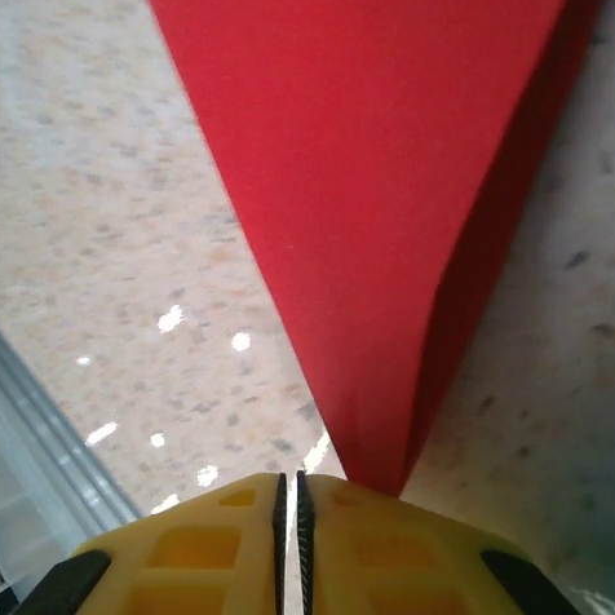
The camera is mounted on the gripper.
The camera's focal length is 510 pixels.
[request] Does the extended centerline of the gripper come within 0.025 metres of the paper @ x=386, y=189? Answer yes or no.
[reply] No.
